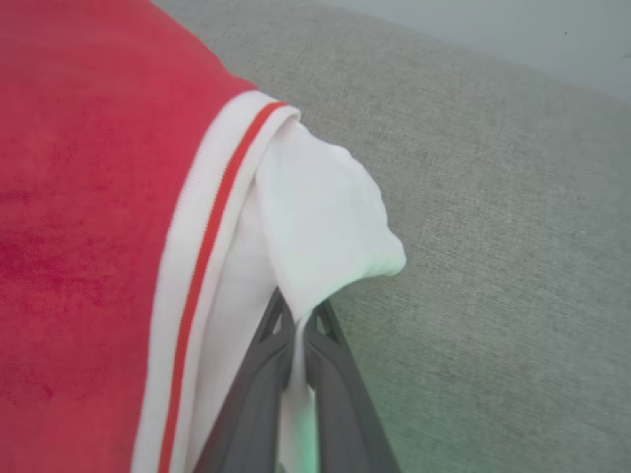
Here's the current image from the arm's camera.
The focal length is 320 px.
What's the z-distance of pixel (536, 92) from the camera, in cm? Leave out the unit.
21.1
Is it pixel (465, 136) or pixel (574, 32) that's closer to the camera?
pixel (465, 136)
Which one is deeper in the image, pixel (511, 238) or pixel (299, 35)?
pixel (299, 35)
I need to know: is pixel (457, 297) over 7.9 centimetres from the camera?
yep
